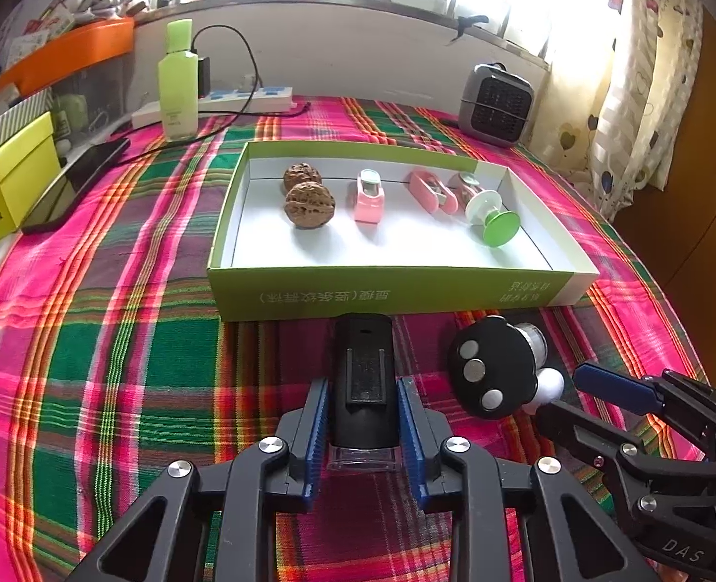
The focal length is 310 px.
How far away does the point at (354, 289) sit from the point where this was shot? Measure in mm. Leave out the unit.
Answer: 138
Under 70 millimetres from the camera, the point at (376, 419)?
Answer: no
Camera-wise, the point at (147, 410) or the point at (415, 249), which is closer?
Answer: point at (147, 410)
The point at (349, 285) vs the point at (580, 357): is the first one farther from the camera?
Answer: no
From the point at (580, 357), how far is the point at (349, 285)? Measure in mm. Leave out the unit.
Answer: 163
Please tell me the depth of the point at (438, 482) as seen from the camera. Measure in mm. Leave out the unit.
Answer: 66
